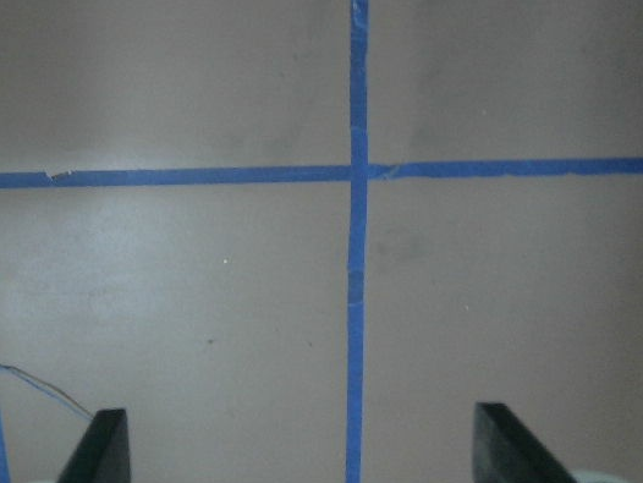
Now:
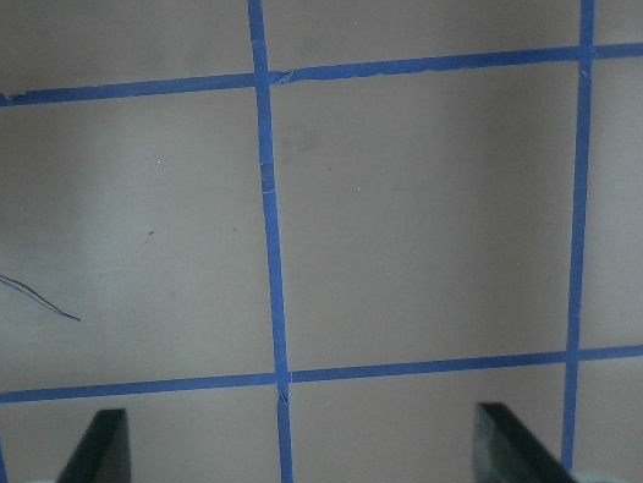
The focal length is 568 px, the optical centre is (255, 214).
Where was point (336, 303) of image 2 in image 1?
[425, 436]
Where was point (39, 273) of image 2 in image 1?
[77, 377]
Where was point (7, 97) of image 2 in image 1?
[50, 176]
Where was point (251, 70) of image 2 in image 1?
[347, 161]
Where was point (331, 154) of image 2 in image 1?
[437, 266]
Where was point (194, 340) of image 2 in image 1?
[253, 465]
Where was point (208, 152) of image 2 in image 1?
[286, 254]
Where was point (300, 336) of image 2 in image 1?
[378, 470]
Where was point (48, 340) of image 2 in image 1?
hidden
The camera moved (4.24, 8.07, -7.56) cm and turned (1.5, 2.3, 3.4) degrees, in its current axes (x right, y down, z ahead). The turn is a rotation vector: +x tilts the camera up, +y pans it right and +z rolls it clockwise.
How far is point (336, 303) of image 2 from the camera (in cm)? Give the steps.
Match in image 1: (425, 436)
Lens distortion: small
Without the rotation = (425, 436) rotated by (-1.5, -2.3, -3.4) degrees = (415, 441)
Parallax in y = 441 − 303 = 138 px
Pixels from centre = 441 − 214 = 227 px
Depth = (focal length × move down − pixels from centre × move ahead) / parallax = (568 × 8.07 − 227 × (-7.56)) / 138 = (4583.76 − (-1716.12)) / 138 = 6299.88 / 138 = 45.7 cm
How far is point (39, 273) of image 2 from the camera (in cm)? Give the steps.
Match in image 1: (77, 377)
Lens distortion: small
Without the rotation = (77, 377) rotated by (-1.5, -2.3, -3.4) degrees = (61, 407)
Parallax in y = 407 − 273 = 134 px
Pixels from centre = 407 − 214 = 193 px
Depth = (focal length × move down − pixels from centre × move ahead) / parallax = (568 × 8.07 − 193 × (-7.56)) / 134 = (4583.76 − (-1459.08)) / 134 = 6042.84 / 134 = 45.1 cm
